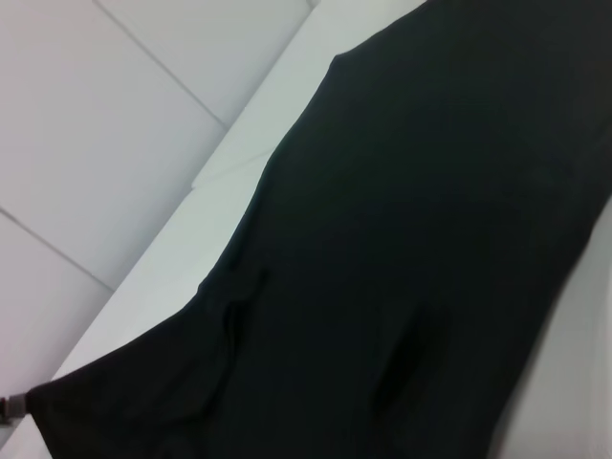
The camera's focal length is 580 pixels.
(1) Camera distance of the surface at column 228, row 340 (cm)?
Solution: 50.7 centimeters
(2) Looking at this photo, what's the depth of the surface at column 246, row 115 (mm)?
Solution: 1116 millimeters
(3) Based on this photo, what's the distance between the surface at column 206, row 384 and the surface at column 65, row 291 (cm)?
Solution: 56.9 centimeters
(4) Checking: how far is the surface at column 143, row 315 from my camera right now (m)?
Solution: 0.752 meters
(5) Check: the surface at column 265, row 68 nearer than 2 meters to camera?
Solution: yes
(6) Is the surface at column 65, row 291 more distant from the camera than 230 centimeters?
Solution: no
